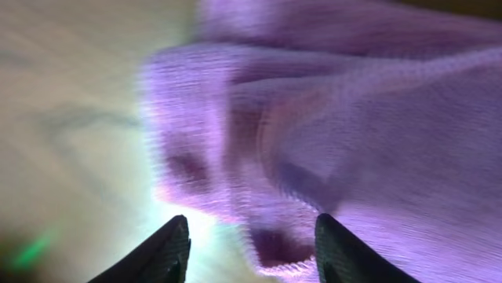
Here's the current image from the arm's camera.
how much to nudge the hand left or right for the purple cloth seen at (323, 110)
Round it. Tell me briefly.
=> Roughly 3 cm right.
With 8 cm more along my pointing direction, would I still be short of the purple cloth seen at (323, 110)? Reply YES or NO.
=> NO
In image space from the wrist cam, does the gripper go up or down toward the purple cloth seen at (323, 110)? Tell me briefly.
=> In the picture, up.
